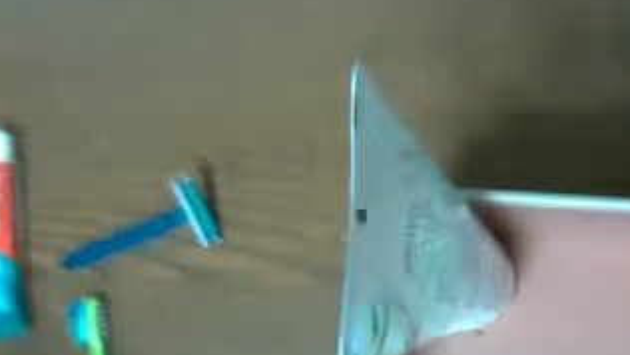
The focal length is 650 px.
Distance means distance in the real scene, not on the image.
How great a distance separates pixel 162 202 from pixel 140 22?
5.40 inches

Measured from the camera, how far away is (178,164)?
17.17 inches

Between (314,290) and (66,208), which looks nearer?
(314,290)

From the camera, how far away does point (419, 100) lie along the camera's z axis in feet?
1.26

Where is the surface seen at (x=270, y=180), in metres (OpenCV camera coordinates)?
(-0.027, 0.002, 0.408)

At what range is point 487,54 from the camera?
1.233 feet

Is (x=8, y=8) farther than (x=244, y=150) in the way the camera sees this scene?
Yes

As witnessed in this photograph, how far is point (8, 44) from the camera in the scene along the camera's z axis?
1.720ft

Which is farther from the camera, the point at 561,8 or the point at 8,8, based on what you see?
the point at 8,8

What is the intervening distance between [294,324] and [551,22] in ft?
0.75

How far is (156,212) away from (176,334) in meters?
0.08

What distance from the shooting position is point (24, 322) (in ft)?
1.46

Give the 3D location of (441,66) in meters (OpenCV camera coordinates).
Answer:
(0.076, -0.066, 0.385)

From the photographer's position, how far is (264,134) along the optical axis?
0.42 m

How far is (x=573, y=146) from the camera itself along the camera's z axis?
1.129 ft

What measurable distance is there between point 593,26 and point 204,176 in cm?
25.2

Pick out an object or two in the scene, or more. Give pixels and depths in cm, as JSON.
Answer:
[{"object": "white packet", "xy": [411, 238], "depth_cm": 18.8}, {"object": "green toothbrush", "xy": [90, 338], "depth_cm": 41.7}, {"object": "blue razor", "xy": [144, 232], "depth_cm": 42.9}]

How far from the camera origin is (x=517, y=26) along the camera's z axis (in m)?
0.37
